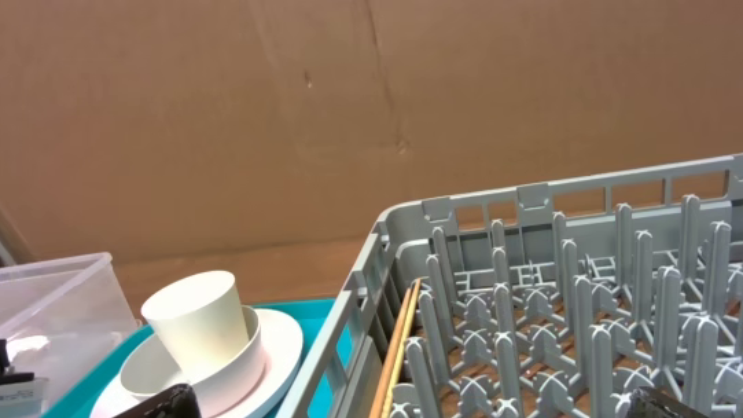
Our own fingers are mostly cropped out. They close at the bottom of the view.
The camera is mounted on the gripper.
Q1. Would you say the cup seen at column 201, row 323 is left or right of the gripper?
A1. left

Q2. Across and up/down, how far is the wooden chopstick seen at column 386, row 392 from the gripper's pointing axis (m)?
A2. 0.019 to the left; 0.160 down

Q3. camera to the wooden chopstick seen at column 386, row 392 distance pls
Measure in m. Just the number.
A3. 0.323

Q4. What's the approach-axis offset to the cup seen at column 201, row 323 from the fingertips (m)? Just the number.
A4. 0.228

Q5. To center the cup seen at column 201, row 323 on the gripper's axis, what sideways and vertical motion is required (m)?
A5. 0.172 to the left; 0.136 down

